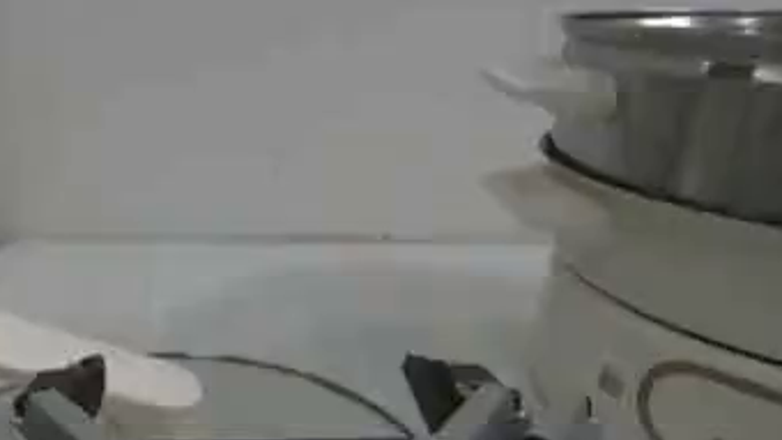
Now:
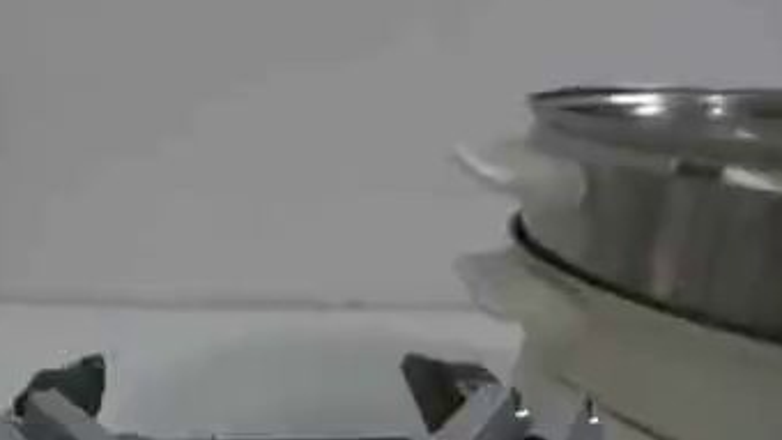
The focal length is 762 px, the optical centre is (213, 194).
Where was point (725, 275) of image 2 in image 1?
[754, 170]
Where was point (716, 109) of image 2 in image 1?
[749, 30]
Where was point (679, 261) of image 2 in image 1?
[707, 160]
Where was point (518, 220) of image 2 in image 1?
[548, 138]
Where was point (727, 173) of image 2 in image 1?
[760, 73]
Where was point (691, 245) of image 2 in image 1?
[720, 143]
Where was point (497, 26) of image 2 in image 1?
out of view
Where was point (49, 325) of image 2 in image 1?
[88, 260]
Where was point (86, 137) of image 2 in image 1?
[120, 76]
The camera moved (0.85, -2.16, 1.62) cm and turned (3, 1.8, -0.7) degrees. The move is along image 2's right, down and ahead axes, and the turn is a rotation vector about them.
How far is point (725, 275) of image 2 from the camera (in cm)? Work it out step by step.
Match in image 1: (754, 170)
Lens distortion: small
With the camera's turn undone = (754, 170) rotated by (-3, -1.8, 0.7) degrees = (719, 216)
Shift in y = 216 − 275 = -59 px
Pixels from centre = 216 − 194 = 22 px
Depth = (focal length × move down − pixels from centre × move ahead) / shift = (762 × (-2.16) − 22 × 1.62) / (-59) = (-1645.92 − 35.64) / (-59) = -1681.56 / (-59) = 28.5 cm
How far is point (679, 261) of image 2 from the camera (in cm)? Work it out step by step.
Match in image 1: (707, 160)
Lens distortion: small
With the camera's turn undone = (707, 160) rotated by (-3, -1.8, 0.7) degrees = (673, 206)
Shift in y = 206 − 261 = -55 px
Pixels from centre = 206 − 194 = 12 px
Depth = (focal length × move down − pixels from centre × move ahead) / shift = (762 × (-2.16) − 12 × 1.62) / (-55) = (-1645.92 − 19.44) / (-55) = -1665.36 / (-55) = 30.3 cm
